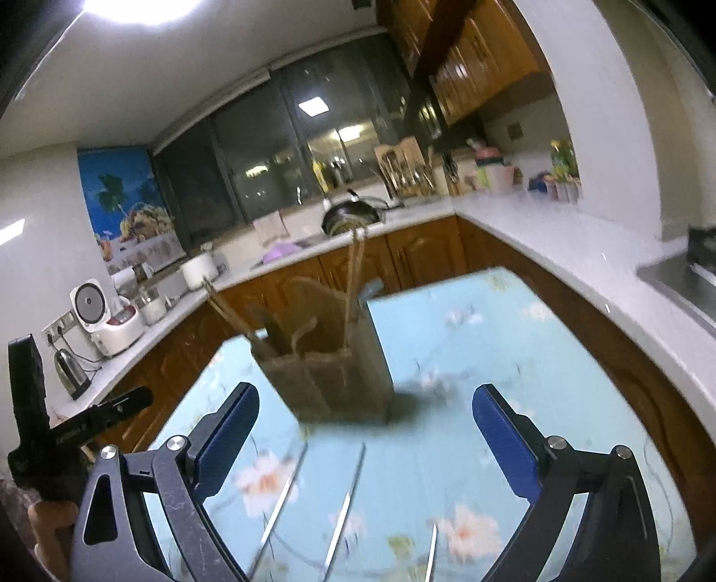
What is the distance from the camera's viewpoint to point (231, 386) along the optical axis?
0.516m

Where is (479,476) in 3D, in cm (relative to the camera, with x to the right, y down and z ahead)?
(11.2, 16.4, 21.5)

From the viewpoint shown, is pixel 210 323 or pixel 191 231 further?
pixel 191 231

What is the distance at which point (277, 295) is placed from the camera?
1470 millimetres

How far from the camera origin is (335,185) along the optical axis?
171.5cm

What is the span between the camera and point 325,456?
302 millimetres

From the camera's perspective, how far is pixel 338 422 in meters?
0.349

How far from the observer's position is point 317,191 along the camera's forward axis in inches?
68.03

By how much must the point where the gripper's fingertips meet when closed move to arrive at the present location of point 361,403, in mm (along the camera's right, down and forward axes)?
(-4, 79, 191)

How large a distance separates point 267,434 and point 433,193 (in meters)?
1.559

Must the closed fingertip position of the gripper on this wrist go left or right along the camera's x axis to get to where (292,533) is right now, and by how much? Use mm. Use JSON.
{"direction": "left", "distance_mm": 76}

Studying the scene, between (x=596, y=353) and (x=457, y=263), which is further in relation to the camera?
(x=457, y=263)

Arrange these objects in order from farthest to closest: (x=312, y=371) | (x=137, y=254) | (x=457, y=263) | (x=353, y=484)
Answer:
(x=137, y=254) > (x=457, y=263) > (x=312, y=371) > (x=353, y=484)

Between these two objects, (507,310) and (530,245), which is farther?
(530,245)

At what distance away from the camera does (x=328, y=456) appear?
0.301m

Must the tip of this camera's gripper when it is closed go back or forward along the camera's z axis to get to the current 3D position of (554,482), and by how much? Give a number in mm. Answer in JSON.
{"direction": "back", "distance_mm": 83}

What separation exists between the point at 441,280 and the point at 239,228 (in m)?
1.547

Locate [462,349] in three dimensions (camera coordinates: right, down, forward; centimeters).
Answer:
(14.9, 6.4, 39.7)

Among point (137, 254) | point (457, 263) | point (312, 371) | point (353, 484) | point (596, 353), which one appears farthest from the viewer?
point (137, 254)

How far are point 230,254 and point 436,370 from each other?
202.2 cm

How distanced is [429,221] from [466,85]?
75.9 centimetres

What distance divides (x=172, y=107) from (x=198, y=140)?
1.395 ft

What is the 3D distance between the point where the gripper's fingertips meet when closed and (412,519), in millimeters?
180

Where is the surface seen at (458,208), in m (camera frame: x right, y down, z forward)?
(0.432, -0.450, 1.147)

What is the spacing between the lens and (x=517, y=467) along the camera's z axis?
64mm

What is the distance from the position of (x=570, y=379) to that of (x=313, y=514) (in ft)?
1.106

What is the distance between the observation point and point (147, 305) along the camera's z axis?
1208 mm
